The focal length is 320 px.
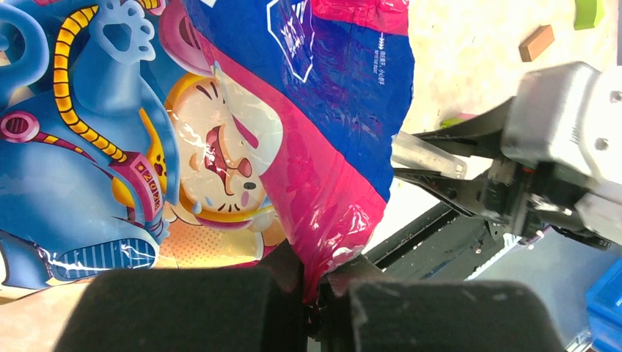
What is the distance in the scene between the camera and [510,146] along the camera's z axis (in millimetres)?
151

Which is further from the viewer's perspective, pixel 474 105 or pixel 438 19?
pixel 474 105

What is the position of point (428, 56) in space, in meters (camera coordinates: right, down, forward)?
(0.134, -0.143, 0.375)

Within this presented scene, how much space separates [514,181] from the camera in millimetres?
182

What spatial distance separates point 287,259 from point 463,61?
40.5 cm

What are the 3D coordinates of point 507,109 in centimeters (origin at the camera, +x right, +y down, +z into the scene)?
(12.1, -4.2, 19.8)

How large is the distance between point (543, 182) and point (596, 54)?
21.52 inches

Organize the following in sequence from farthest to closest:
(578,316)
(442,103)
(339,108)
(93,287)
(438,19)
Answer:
1. (578,316)
2. (442,103)
3. (438,19)
4. (339,108)
5. (93,287)

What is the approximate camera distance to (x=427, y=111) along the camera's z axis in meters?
0.40

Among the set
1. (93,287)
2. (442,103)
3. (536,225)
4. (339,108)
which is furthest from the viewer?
(442,103)

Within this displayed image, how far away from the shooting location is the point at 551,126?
129 millimetres

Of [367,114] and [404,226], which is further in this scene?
[404,226]

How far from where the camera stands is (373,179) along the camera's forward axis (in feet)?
0.29

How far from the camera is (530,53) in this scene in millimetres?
425

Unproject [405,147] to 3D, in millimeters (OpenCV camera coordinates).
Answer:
(70, -22, 248)

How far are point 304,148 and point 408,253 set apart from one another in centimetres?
39.4

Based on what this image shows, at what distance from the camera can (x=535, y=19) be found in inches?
16.90

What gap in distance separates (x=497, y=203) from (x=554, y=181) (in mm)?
56

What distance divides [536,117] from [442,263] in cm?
38.3

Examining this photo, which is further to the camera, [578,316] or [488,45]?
[578,316]

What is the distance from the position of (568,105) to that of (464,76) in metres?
0.31

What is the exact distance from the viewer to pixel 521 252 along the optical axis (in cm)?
55.3

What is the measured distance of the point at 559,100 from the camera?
0.422 feet
